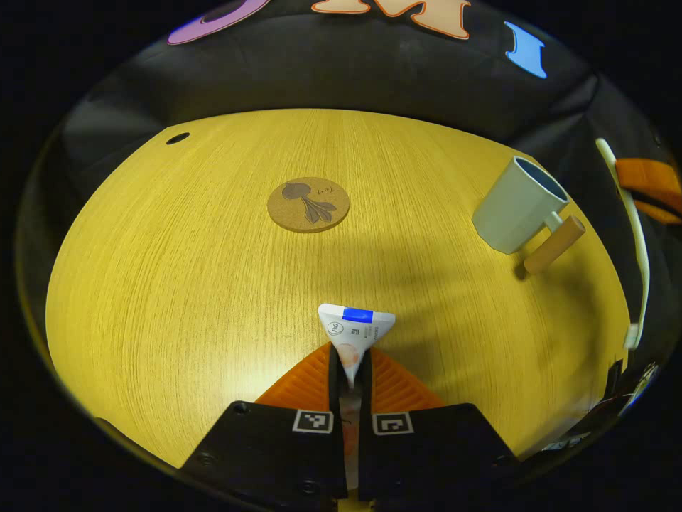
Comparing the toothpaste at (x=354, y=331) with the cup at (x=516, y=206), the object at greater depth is the cup.
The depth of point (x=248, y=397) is 4.7 inches.
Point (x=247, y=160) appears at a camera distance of 10.7 inches.
